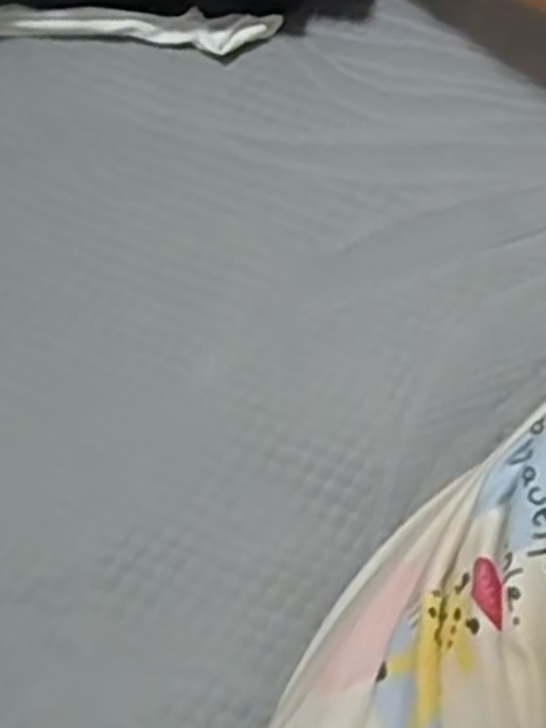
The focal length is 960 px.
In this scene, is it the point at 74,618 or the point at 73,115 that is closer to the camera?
the point at 74,618

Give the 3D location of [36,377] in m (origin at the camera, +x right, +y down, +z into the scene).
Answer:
(-0.126, 0.005, 0.541)

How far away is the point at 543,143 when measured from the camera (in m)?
0.537

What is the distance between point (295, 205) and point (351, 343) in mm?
87

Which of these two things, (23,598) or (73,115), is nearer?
(23,598)

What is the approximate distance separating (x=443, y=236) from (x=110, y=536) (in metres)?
0.240

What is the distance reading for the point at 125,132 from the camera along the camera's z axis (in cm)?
57.7

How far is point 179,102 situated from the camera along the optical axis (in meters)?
0.577

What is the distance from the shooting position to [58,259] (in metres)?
0.561

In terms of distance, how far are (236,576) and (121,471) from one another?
80 millimetres

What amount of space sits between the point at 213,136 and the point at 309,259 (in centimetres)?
9.7

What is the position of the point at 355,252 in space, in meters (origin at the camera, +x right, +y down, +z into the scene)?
(0.047, -0.064, 0.544)

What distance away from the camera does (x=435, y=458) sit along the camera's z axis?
52.5 centimetres

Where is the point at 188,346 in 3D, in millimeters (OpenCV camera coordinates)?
(-45, -11, 539)

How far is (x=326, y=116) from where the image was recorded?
1.843ft

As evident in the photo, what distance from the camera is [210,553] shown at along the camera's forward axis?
516 millimetres

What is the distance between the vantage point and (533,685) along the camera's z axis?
371 mm

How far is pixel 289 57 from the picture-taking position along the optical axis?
57.6 cm

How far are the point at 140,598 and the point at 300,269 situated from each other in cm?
18.8

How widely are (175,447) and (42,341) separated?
0.316 feet
